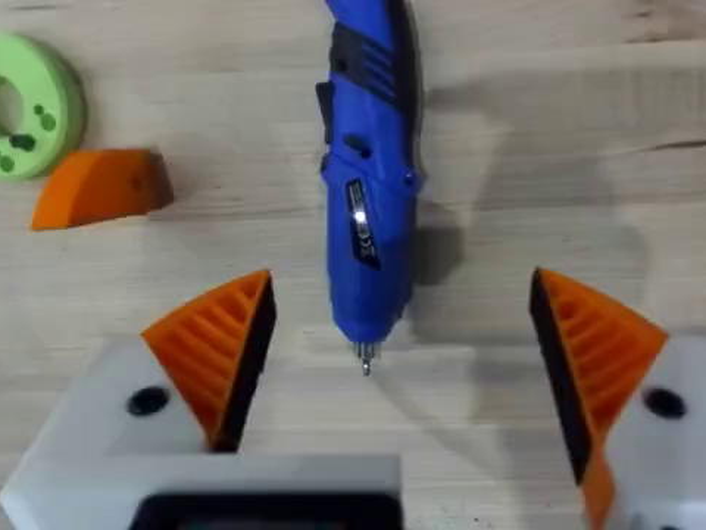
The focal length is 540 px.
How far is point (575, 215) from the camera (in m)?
0.327
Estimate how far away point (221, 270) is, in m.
0.351
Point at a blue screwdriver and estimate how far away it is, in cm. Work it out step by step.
Pixel: (366, 94)
Edge pixels: (326, 188), (419, 185)
Size in pixels = √((419 − 326)² + (188 − 185)²) = 93 px
True size ≈ 5.2 cm
Distance from the camera = focal length × true size ÷ size in pixels = 540 × 5.2 ÷ 93 = 30.2 cm
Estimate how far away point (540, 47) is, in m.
0.311
